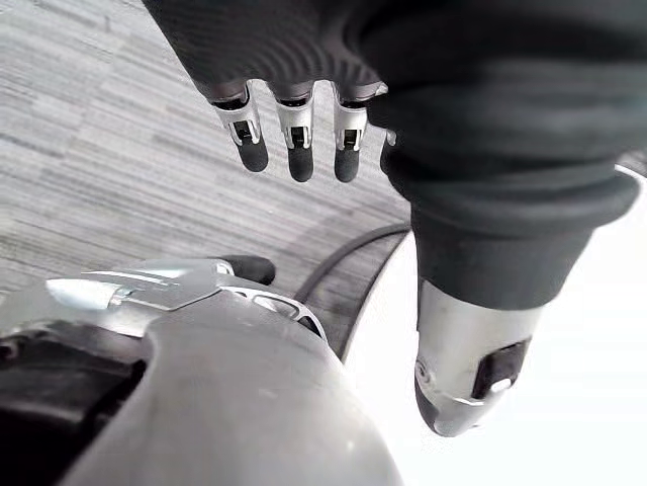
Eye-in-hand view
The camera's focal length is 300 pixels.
### Please report the distance between the lens and the spot at column 183, row 420. (Unit: cm) Digits only.
8.9

### Can you tell if the spot at column 22, row 220 is closer to the camera than the spot at column 92, row 419? Answer yes or no.
no

### Please tell me the depth of the spot at column 320, row 275 as seen from the camera. (Unit: cm) Digits only.
62.0

